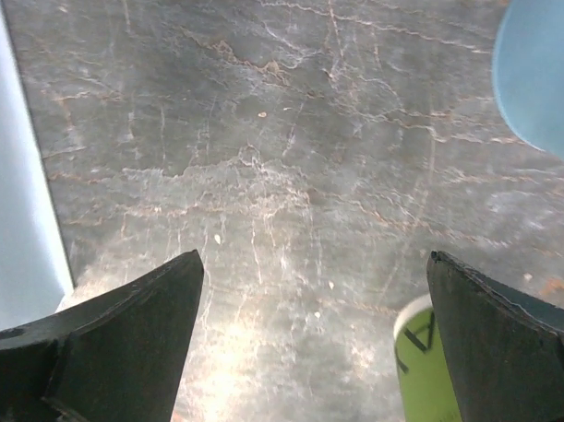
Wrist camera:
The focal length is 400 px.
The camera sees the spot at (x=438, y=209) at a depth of 21.7 cm.
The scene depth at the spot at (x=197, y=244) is 23.1 cm.
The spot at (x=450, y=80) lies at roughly 18.7 cm from the camera.
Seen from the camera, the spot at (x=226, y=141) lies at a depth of 20.4 cm.
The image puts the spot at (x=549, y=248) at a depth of 22.6 cm.
